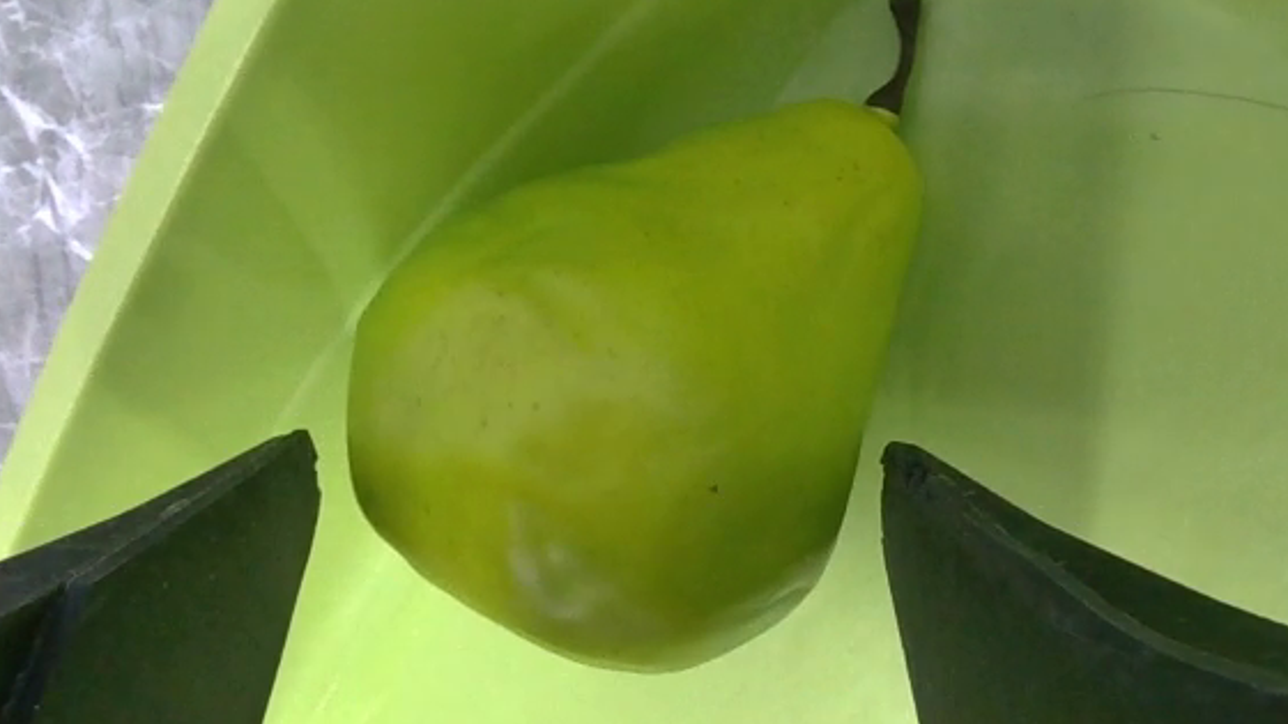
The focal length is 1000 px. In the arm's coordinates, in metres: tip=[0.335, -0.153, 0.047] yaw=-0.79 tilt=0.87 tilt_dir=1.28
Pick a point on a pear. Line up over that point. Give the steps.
Pear: pixel (617, 359)
Spot straight below the gripper: (593, 463)
Error right in the image ≈ 0.017 m
Error up in the image ≈ 0.020 m
Image right, in the arm's axes = (cos(yaw), sin(yaw)) = (cos(-0.79), sin(-0.79)) = (0.704, -0.710)
Image up, in the arm's axes = (-sin(yaw), cos(yaw)) = (0.710, 0.704)
Move = error right × image right + error up × image up = 0.017 × (0.704, -0.710) + 0.020 × (0.710, 0.704) = (0.026, 0.002) m
New position = tip + move = (0.335, -0.153) + (0.026, 0.002) = (0.361, -0.151) m
Distance to move = √(0.026² + 0.002²) = 0.026 m
Lined up before the move (within 0.02 m)? 0.026 ≥ 0.02, so no
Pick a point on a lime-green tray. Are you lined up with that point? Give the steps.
Lime-green tray: pixel (1240, 355)
Spot straight below the gripper: (593, 463)
Error right in the image ≈ 0.083 m
Error up in the image ≈ 0.018 m
Image right, in the arm's axes = (cos(yaw), sin(yaw)) = (cos(-0.79), sin(-0.79)) = (0.704, -0.710)
Image up, in the arm's axes = (-sin(yaw), cos(yaw)) = (0.710, 0.704)
Move = error right × image right + error up × image up = 0.083 × (0.704, -0.710) + 0.018 × (0.710, 0.704) = (0.071, -0.046) m
New position = tip + move = (0.335, -0.153) + (0.071, -0.046) = (0.406, -0.199) m
Distance to move = √(0.071² + (-0.046)²) = 0.085 m
Lined up (within 0.02 m)? 0.085 ≥ 0.02, so no
